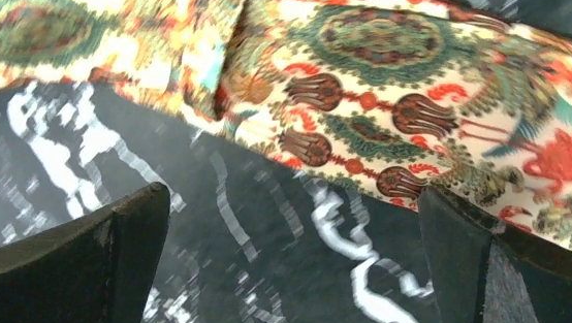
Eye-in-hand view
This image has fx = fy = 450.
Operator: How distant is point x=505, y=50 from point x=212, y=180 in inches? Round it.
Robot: 5
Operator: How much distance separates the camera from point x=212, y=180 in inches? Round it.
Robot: 7
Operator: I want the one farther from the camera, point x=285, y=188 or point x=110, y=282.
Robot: point x=285, y=188
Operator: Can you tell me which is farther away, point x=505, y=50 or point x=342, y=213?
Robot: point x=342, y=213
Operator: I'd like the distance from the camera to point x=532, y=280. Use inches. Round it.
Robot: 3
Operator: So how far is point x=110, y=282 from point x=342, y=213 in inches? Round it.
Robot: 3
